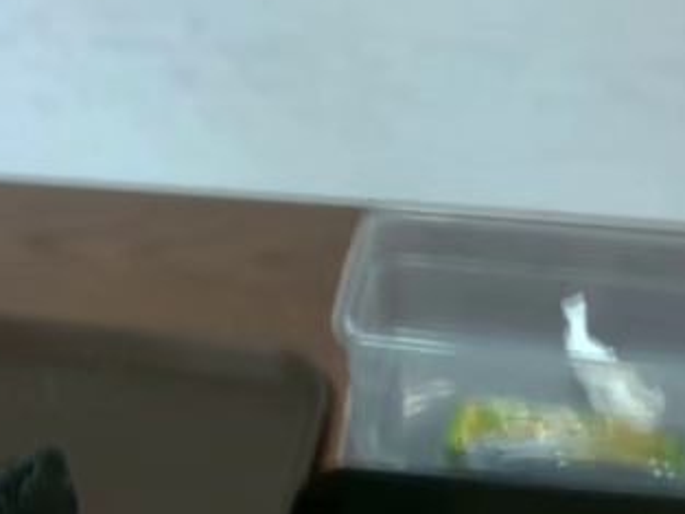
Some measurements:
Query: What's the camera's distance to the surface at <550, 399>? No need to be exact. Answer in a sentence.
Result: I'd say 42 cm.
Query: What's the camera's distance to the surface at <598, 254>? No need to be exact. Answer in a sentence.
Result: I'd say 43 cm.
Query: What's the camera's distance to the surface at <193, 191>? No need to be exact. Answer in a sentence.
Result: I'd say 69 cm.
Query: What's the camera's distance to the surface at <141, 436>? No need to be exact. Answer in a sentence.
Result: I'd say 43 cm.
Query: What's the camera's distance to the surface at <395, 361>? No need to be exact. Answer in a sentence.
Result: I'd say 35 cm.
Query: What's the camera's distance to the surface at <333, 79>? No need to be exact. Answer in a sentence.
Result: I'd say 62 cm.
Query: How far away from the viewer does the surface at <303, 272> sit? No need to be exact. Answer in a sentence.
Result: The surface at <303, 272> sits about 58 cm away.
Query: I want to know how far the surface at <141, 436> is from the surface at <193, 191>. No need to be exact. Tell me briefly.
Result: Around 32 cm.
